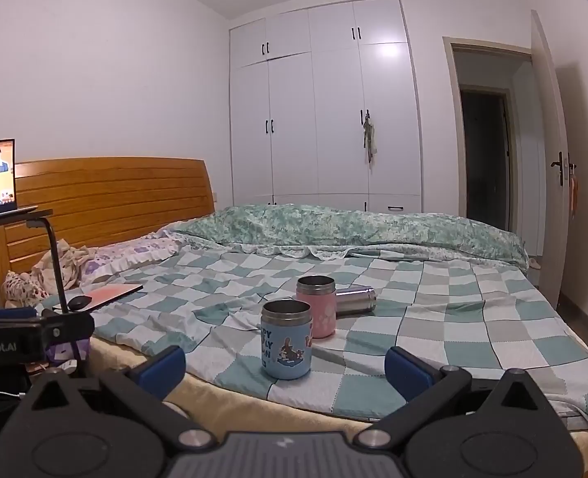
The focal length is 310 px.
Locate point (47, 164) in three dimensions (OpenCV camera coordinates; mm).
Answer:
(-1261, -433, 1166)

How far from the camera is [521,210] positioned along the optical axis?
108.21 inches

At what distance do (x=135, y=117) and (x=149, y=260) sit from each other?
45.93 inches

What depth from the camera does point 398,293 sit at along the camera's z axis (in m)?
0.82

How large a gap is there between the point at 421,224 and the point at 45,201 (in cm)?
179.3

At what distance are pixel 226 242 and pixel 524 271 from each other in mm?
1424

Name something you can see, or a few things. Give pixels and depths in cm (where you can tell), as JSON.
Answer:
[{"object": "steel cup", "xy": [355, 300], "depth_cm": 69.8}, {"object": "green quilt", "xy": [347, 226], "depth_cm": 137.4}, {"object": "blue cartoon-print cup", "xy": [286, 339], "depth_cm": 43.0}, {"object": "pink cup", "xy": [317, 306]}, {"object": "bed", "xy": [470, 329], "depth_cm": 55.4}]

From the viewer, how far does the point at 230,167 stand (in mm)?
2846

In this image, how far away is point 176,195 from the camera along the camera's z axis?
6.835 ft

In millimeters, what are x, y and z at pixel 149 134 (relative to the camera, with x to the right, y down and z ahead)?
(-1019, -779, 1935)

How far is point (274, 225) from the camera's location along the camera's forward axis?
155.1 centimetres

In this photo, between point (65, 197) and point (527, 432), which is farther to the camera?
point (65, 197)

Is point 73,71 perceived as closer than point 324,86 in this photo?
Yes

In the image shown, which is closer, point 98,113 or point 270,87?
point 98,113

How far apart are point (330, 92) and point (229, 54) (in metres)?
1.20

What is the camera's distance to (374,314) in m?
0.69

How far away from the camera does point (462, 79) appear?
2851 mm

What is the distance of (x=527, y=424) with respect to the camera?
4.6 cm
